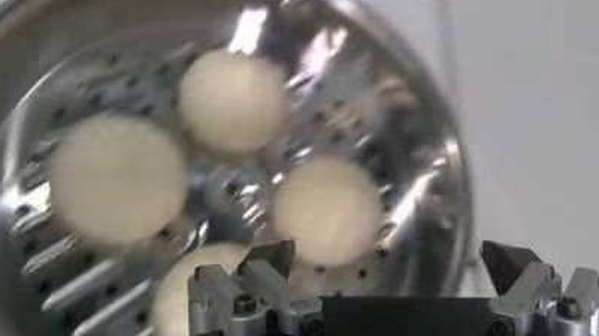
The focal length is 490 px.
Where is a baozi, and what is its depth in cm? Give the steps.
Position in the image: (232, 102)
Endpoints: (179, 91), (284, 114)
Size in pixels = √((284 − 179)² + (114 − 91)²) = 107 px
True size ≈ 7.2 cm
Depth = focal length × true size / size in pixels = 490 × 7.2 / 107 = 33.0 cm
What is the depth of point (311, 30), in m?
0.391
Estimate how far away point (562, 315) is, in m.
0.152
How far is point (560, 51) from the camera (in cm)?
50.8
